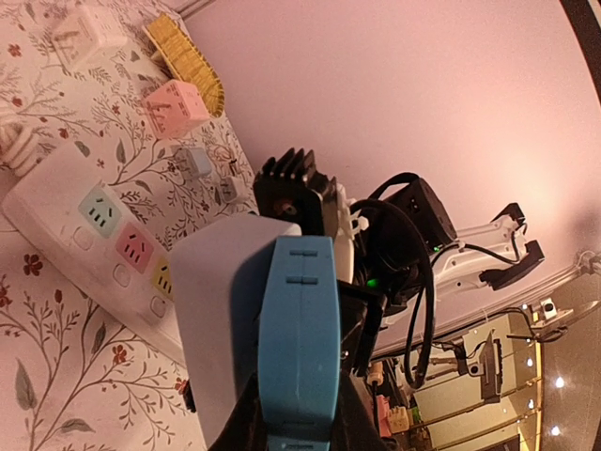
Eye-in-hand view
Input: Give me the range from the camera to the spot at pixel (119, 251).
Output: Around 22.1 cm.
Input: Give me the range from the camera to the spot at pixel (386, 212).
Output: Around 23.2 cm.
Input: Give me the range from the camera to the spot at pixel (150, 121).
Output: Around 37.1 cm.
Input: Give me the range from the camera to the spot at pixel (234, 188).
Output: Around 49.4 cm.
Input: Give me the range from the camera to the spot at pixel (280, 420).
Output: Around 6.1 cm.
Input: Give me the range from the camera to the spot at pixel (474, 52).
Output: Around 58.8 cm.
